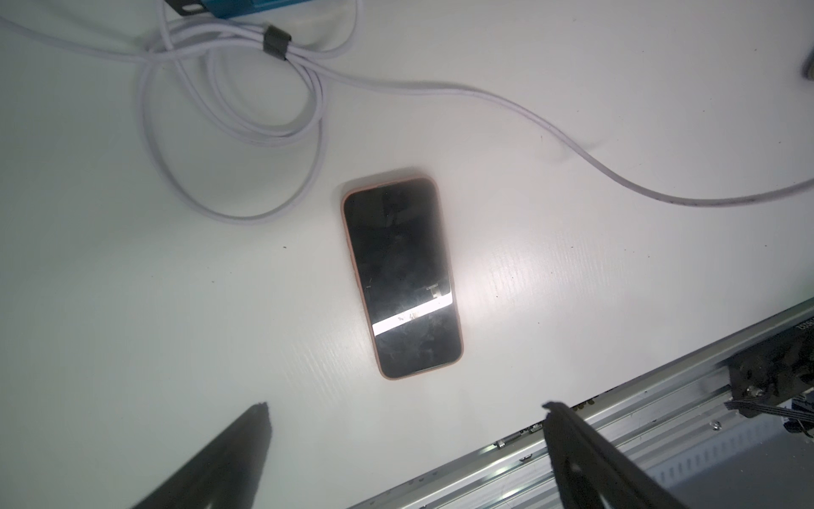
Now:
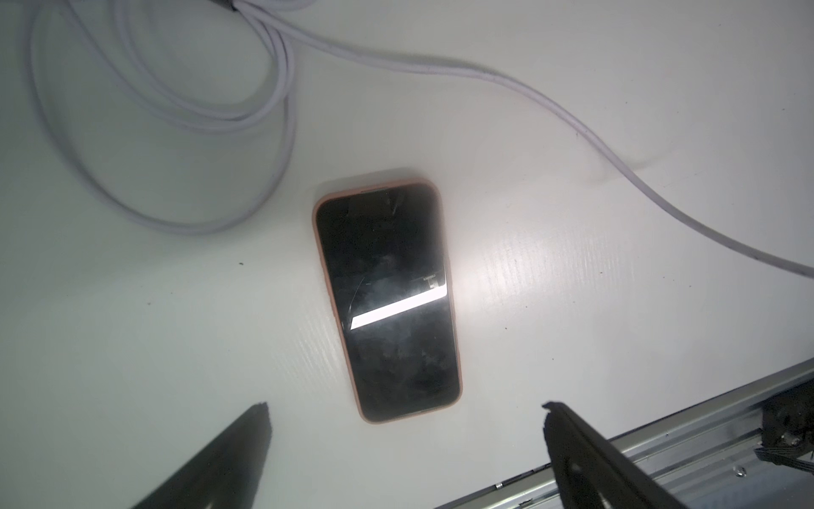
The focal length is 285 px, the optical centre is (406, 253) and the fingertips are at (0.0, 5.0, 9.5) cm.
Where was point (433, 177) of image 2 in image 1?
[432, 172]
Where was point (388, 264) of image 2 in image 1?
[400, 244]
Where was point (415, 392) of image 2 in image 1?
[424, 351]
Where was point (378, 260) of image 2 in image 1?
[392, 239]
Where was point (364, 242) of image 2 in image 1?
[381, 227]
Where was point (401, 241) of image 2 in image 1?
[409, 225]
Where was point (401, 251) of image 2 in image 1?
[409, 233]
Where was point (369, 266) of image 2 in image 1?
[385, 246]
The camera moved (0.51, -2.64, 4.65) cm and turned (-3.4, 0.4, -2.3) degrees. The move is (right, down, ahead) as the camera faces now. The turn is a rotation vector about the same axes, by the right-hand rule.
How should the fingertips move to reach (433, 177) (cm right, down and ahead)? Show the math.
Same point in image 1: (432, 172)
Lens distortion: small, but non-square pixels can throw off triangulation
Estimated depth ≈ 17.0 cm
Right of the camera ≈ 1.6 cm
Down from the camera ≈ -4.2 cm
Offset = (right, down, depth) - fingertips = (1.6, -4.2, 17.0) - (0.0, 5.0, 9.5) = (1.6, -9.2, 7.5) cm
Is that point where the fingertips would close? no
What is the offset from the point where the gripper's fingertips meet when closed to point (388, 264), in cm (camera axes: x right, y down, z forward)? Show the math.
Same point in image 1: (400, 244)
Lens distortion: small
Without the rotation = (400, 244) rotated by (3.4, -0.4, 2.3) degrees = (399, 227)
Parallax in y = 227 - 264 = -37 px
Pixels from centre = 227 - 253 = -26 px
Depth = (focal length * move down - pixels from centre * move ahead) / parallax = (285 * (-2.64) - (-26) * 4.65) / (-37) = (-752.4 - (-120.9)) / (-37) = -631.5 / (-37) = 17.1 cm
Right of the camera = (x - centre x) * depth / focal length = (388 - 406) * 17.1 / 285 = -1.1 cm
Down from the camera = (y - centre y) * depth / focal length = (264 - 253) * 17.1 / 285 = 0.7 cm
Offset = (right, down, depth) - fingertips = (-1.1, 0.7, 17.1) - (0.0, 5.0, 9.5) = (-1.1, -4.3, 7.6) cm
Is that point where the fingertips would close? no
